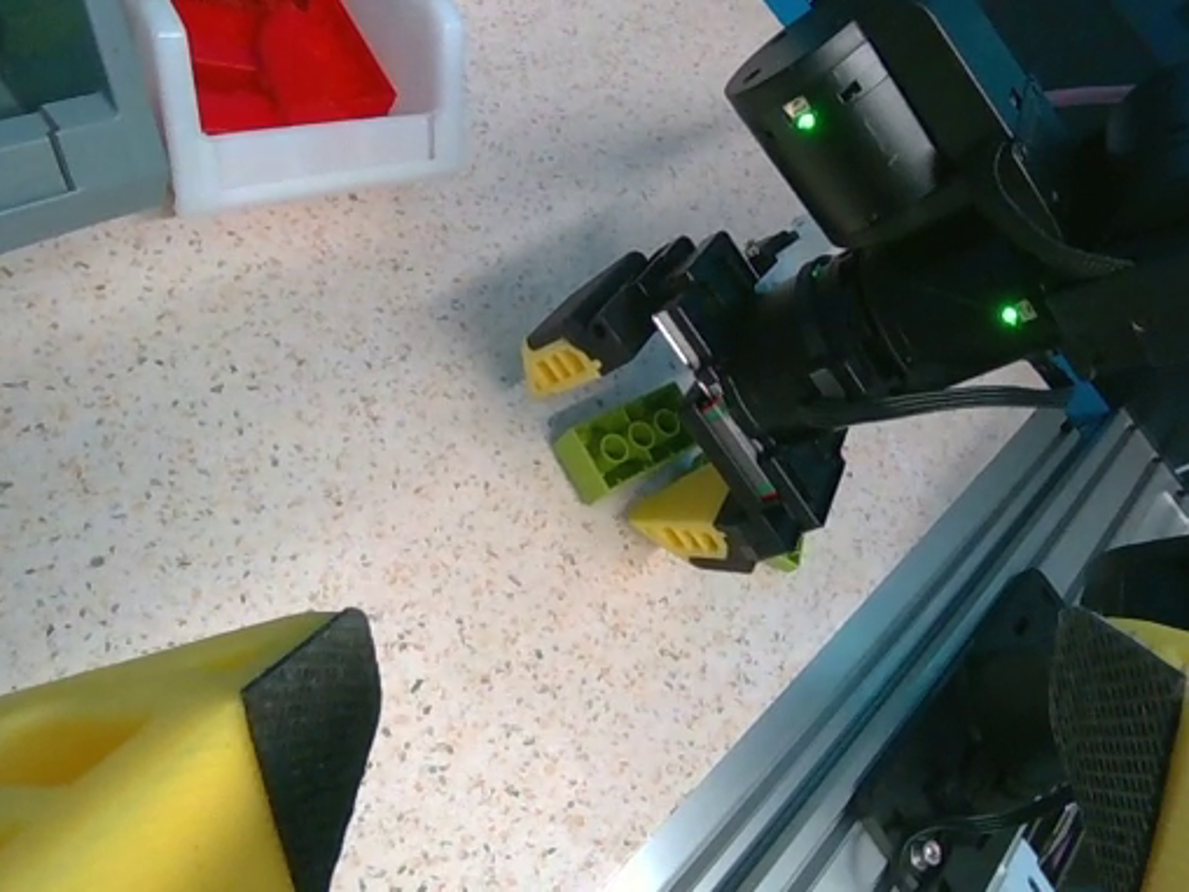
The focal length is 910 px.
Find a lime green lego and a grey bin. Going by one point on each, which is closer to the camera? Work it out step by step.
Lime green lego: pixel (627, 442), depth ≈ 39.5 cm
Grey bin: pixel (61, 155), depth ≈ 28.7 cm
Comparison: 28.7 < 39.5
Closer: grey bin
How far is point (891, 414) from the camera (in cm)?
30.0
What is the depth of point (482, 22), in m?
0.51
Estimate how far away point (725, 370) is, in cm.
31.6
